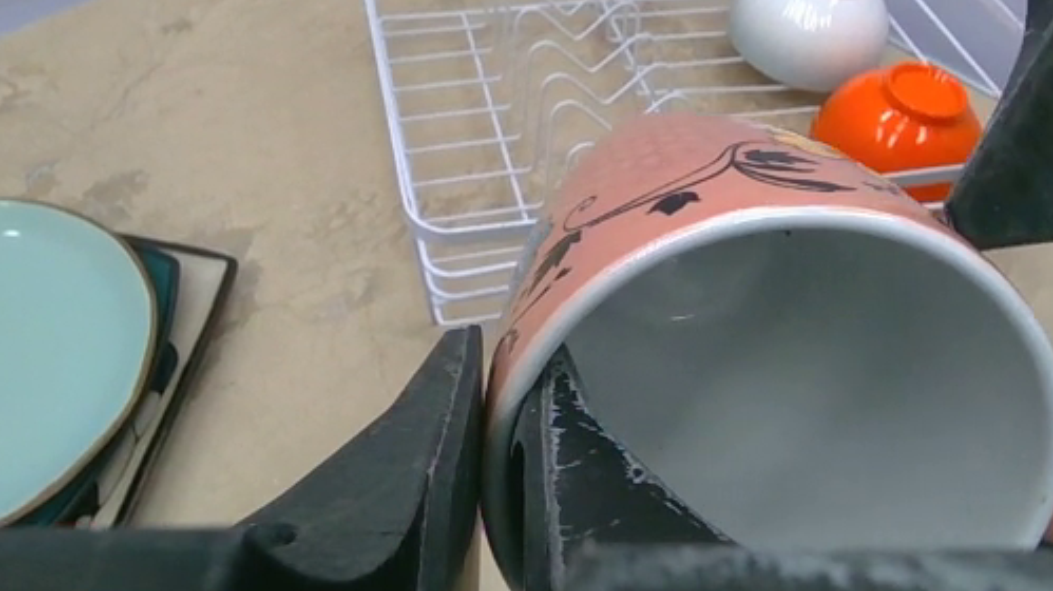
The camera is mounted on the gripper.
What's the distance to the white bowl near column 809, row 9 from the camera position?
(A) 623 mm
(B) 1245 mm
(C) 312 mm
(A)

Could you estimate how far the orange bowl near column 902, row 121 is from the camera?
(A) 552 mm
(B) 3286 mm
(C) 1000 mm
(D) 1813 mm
(A)

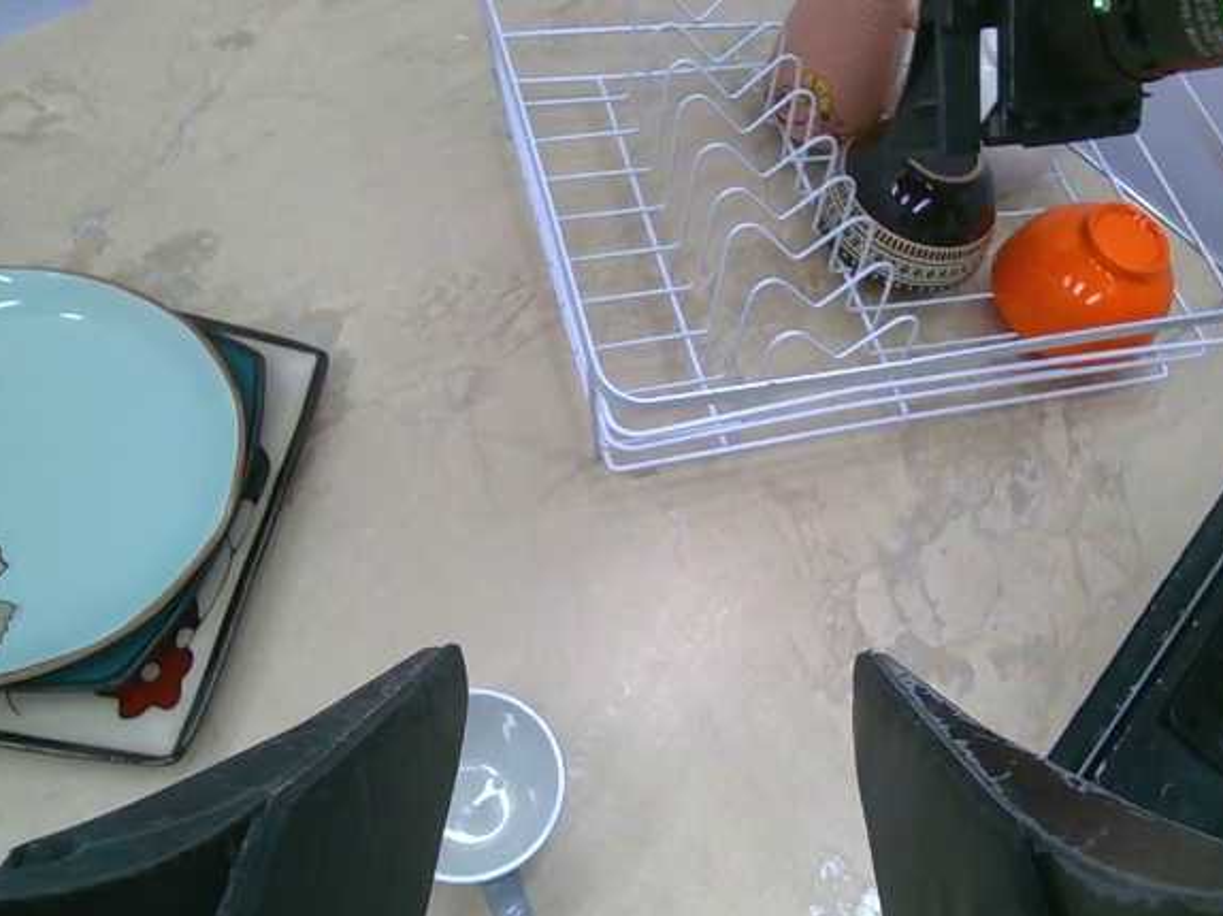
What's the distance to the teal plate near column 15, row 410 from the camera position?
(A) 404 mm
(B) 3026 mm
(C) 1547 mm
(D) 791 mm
(A)

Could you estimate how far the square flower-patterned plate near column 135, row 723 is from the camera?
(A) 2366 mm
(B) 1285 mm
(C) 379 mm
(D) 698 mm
(C)

